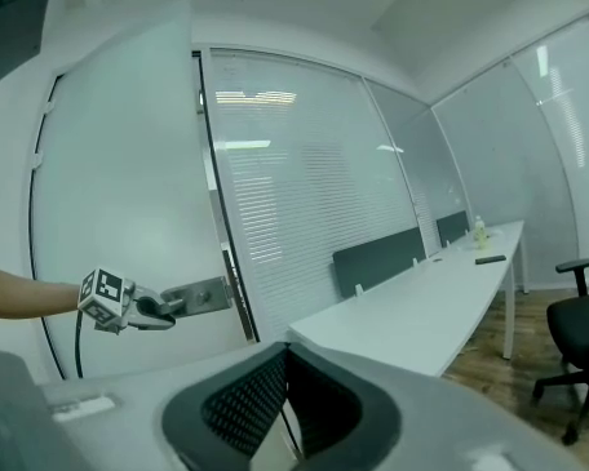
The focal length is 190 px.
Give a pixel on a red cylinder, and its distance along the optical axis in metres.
I can't find the red cylinder in this picture.
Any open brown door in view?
no
Tell me whether pixel (275, 296) is closer to the camera than the handle plate.
no
Point to the door, then give the depth in metres.
(120, 170), 0.600 meters
